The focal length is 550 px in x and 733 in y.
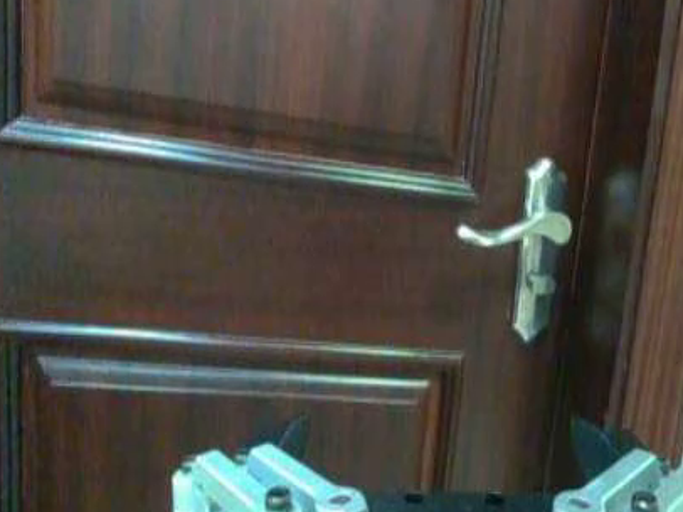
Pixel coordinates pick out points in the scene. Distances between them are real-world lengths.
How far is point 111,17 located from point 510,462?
55.3 centimetres

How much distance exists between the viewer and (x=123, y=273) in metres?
0.577

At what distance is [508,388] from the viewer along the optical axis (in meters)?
0.623

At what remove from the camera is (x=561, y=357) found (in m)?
0.598

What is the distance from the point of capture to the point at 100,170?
0.557 meters

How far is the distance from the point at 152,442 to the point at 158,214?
18.2 centimetres

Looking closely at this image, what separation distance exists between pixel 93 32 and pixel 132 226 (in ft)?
0.452

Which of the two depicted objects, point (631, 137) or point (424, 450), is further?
point (424, 450)

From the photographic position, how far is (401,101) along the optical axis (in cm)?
56.4

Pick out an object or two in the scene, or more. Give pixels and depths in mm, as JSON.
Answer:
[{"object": "door", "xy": [256, 90], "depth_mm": 556}]

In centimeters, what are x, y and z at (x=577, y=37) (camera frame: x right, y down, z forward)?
(25.2, -17.5, 55.2)

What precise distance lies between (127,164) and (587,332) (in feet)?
1.587

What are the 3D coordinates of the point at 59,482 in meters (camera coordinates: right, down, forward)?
(-0.285, 0.174, 0.610)

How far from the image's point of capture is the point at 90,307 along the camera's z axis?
0.581 m

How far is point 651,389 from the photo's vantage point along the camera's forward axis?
0.495m

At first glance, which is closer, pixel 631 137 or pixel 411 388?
pixel 631 137

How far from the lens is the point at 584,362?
1.843ft
